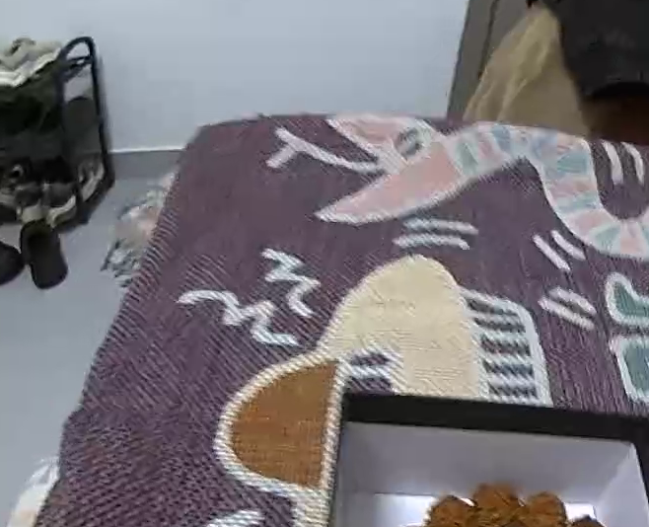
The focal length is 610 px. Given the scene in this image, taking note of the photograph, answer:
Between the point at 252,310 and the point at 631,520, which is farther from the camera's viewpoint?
the point at 252,310

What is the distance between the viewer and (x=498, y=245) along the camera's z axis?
1.140 ft

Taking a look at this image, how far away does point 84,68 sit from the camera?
159.5 centimetres

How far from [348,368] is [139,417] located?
95 mm

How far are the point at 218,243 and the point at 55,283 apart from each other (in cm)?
133.2

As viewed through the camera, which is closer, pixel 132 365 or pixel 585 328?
pixel 132 365

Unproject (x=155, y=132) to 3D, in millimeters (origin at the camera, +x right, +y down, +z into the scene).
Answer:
(-526, -408, 1782)

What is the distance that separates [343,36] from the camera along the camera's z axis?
5.173 ft

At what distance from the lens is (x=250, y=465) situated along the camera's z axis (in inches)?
9.01

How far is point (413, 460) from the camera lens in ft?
0.646

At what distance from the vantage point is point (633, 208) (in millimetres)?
381

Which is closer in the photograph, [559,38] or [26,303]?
[559,38]

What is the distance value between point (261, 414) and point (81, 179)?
1625 mm

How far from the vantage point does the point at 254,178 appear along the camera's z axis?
386 millimetres

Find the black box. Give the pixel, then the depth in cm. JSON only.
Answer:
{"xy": [494, 423], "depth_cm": 18.4}

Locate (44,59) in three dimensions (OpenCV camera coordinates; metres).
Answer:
(-0.789, -0.581, 1.481)

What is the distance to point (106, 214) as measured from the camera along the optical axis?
5.647 ft

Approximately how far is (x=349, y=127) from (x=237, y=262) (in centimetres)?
13.4
